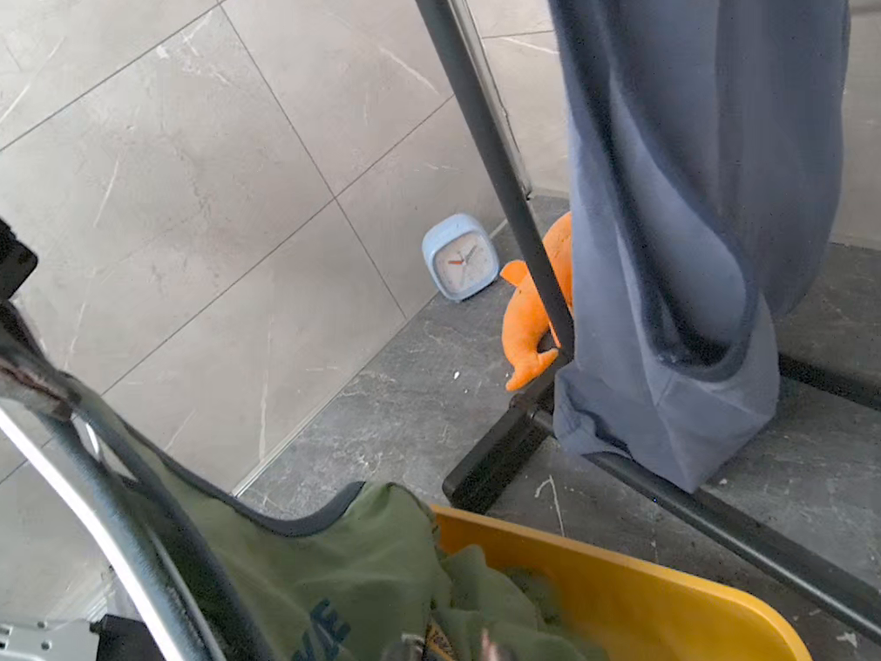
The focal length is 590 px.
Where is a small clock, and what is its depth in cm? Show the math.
Location: (458, 253)
Edges: (443, 222), (477, 291)
Size in pixels = sqrt((477 - 443)^2 + (291 - 222)^2) = 77 px
Real size ≈ 10.0 cm
Depth = focal length * real size / size in pixels = 590 * 10.0 / 77 = 76.6 cm
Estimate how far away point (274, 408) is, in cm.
84.0
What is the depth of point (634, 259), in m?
0.236
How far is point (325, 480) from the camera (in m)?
0.705
